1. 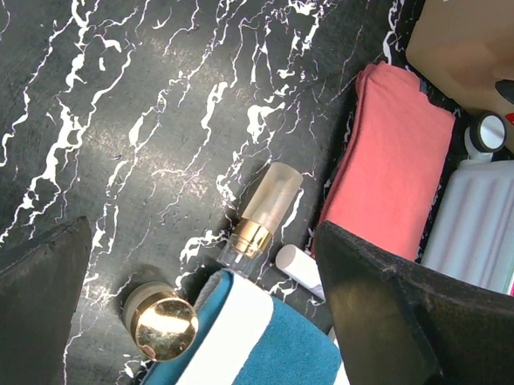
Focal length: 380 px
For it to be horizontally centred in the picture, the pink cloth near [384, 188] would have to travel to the left.
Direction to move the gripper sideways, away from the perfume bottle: left.
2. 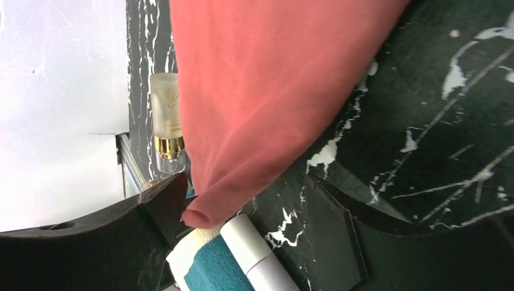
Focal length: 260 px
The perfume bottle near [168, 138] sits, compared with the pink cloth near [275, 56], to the left in the photo.
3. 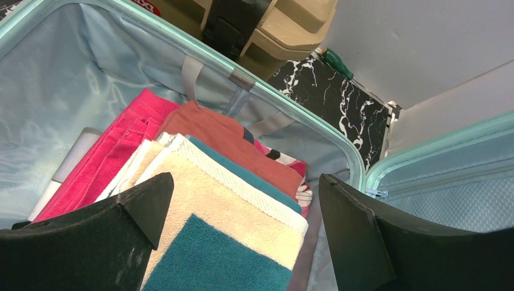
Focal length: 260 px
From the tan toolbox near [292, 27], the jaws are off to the left as seen in the photo.
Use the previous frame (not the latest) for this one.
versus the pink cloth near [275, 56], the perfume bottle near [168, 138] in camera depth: farther
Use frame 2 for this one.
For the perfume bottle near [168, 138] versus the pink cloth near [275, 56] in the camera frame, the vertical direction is down.
